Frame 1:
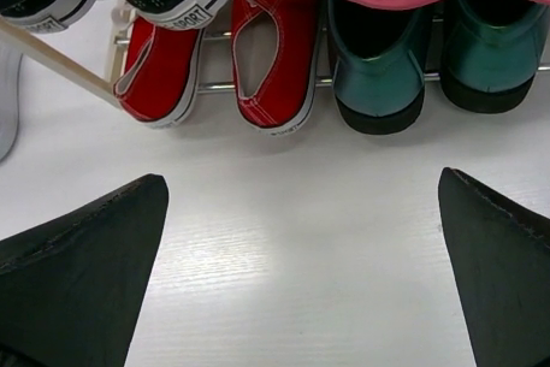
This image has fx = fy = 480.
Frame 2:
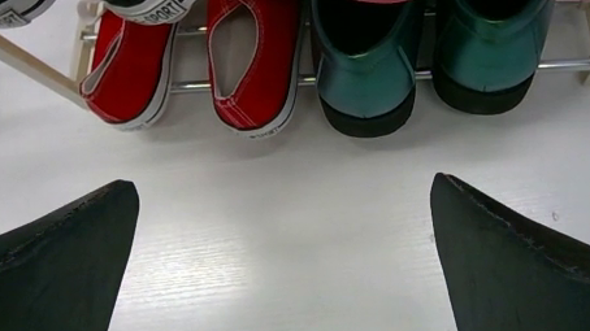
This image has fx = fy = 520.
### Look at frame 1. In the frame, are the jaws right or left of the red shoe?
right

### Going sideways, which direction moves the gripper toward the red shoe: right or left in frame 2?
left

